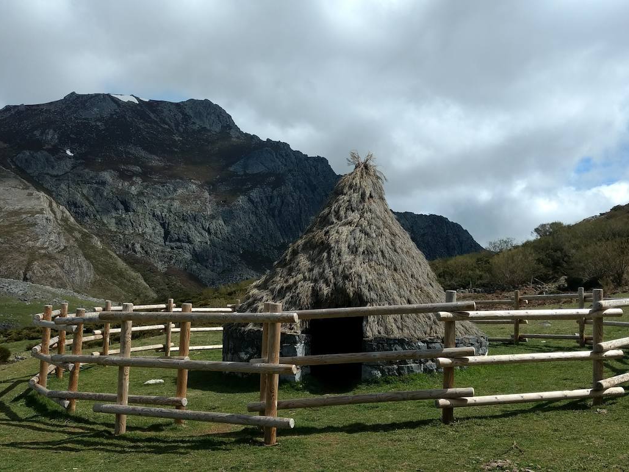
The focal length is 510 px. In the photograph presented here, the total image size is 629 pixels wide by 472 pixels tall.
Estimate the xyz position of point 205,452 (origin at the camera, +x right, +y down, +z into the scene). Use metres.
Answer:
(-1.30, 2.60, 6.19)

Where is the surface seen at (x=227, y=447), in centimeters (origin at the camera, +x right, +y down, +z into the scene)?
(-105, 258, 626)

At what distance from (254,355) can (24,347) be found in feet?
55.2

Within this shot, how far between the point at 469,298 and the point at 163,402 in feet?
80.5

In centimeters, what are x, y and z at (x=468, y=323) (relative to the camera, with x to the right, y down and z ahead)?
(369, 211, 1204)

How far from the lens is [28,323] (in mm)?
36506

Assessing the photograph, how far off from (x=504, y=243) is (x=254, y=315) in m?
48.7

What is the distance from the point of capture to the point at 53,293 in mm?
49652

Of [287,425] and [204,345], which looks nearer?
[287,425]

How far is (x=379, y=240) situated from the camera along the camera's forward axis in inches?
475

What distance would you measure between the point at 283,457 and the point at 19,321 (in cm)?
3712

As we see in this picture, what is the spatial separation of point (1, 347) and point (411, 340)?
18253mm

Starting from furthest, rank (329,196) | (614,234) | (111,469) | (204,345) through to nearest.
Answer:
(614,234), (204,345), (329,196), (111,469)

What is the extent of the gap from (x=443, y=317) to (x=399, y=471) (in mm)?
2294

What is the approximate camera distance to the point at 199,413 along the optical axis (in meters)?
6.68

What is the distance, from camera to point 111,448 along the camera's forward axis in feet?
21.9

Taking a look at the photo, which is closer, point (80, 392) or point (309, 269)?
point (80, 392)

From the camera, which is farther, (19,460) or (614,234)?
(614,234)

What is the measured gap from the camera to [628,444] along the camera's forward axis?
5521 millimetres

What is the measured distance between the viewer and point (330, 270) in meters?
11.4

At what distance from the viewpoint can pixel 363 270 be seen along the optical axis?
11157 millimetres

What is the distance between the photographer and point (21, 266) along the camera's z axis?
2745 inches

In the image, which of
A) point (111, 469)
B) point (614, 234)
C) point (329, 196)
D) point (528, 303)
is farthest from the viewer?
point (614, 234)
